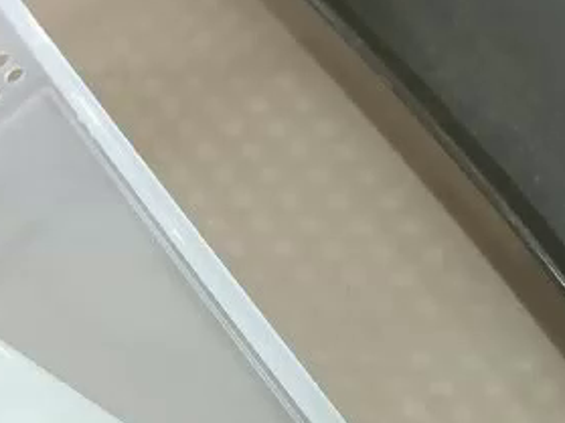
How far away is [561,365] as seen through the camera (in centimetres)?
23.0

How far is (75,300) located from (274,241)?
7.5 cm

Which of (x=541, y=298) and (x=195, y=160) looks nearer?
(x=541, y=298)

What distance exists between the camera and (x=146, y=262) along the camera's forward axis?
0.258 meters

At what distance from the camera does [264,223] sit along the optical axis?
25.5 centimetres

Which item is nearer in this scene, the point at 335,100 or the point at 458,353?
the point at 458,353

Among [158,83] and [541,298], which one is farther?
[158,83]

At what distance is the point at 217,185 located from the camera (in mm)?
261

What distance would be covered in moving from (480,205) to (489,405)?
2.65 inches

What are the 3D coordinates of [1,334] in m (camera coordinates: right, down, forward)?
(-0.105, 0.044, 0.259)

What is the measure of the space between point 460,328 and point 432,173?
54mm

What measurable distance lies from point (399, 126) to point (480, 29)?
49 millimetres

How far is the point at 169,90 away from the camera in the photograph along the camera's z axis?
273 mm

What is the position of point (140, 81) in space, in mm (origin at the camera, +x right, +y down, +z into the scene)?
(-53, -50, 276)

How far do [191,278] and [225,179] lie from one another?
3.8 cm

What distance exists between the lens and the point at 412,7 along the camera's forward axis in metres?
0.266

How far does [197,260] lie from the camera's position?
0.180m

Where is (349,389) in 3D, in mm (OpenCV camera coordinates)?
(22, 58, 236)

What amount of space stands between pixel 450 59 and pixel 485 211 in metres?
0.057

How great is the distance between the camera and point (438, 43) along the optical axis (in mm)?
261

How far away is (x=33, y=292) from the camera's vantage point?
0.262 metres
